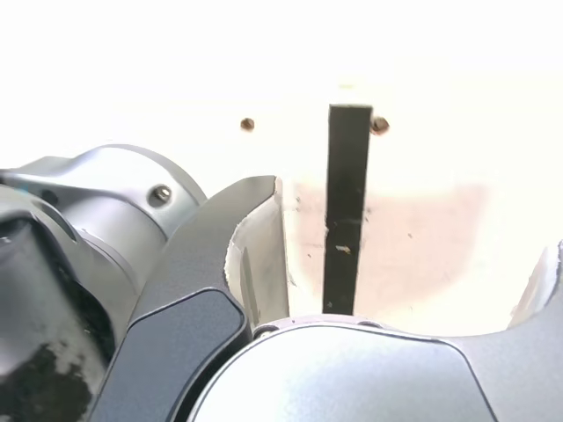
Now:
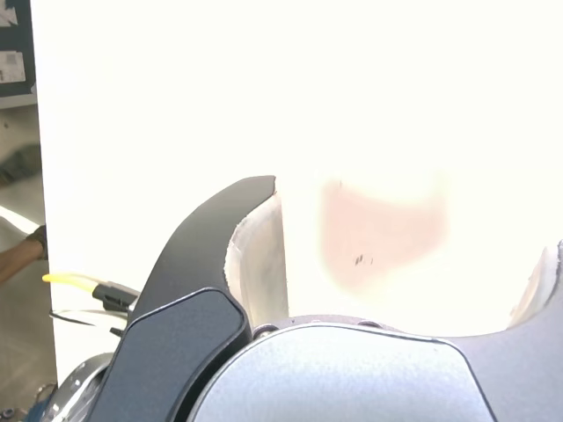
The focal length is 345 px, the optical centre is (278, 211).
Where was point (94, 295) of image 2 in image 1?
out of view
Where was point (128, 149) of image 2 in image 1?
out of view
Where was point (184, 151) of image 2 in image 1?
out of view
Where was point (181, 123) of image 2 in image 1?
out of view
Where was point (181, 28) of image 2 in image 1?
out of view
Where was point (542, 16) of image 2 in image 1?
out of view
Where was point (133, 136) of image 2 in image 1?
out of view
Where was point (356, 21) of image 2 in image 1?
out of view
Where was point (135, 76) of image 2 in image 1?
out of view
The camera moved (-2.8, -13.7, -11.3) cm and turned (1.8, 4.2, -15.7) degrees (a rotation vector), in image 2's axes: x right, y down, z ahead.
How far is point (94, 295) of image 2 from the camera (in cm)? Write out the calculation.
In image 1: out of view, so can't triangulate
Depth ~ 30.1 cm
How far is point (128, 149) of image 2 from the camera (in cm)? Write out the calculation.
In image 1: out of view, so can't triangulate
Depth ~ 25.5 cm
